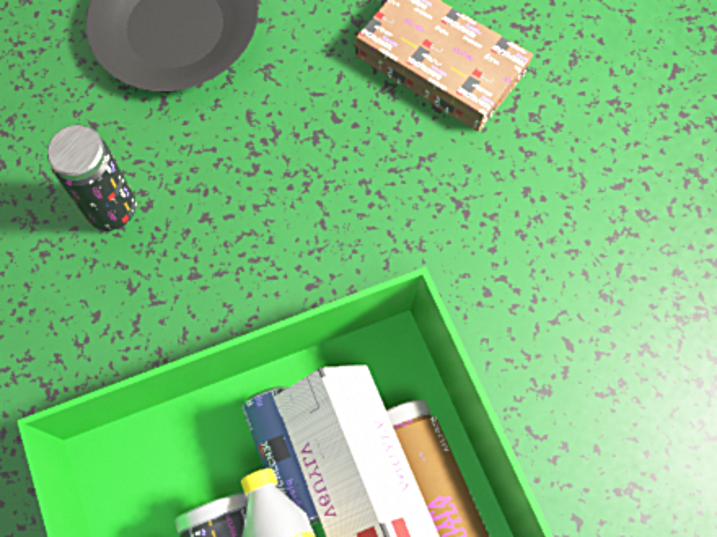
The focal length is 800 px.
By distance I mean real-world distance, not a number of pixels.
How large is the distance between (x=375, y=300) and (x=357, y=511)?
200 mm

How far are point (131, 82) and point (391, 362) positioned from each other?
0.443 meters

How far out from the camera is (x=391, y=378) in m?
0.837

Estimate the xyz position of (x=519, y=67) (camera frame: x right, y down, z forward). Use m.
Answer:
(0.173, -0.220, 0.922)

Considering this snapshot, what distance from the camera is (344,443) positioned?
68.7 cm

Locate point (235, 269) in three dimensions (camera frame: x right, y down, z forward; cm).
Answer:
(-13.5, 0.1, 87.3)

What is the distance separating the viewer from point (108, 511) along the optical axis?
2.551 ft

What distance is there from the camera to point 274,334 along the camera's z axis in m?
0.742

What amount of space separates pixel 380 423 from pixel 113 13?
1.985 ft

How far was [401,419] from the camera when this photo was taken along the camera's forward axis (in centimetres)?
75.1

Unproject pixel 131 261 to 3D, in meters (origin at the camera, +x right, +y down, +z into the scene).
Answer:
(-0.253, -0.009, 0.871)

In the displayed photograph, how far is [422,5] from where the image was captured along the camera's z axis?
94.6cm

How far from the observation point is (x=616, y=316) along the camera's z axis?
34.33 inches

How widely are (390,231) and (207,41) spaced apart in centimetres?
32.8

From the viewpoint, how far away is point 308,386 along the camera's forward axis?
0.714 m

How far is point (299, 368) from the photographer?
0.836 metres
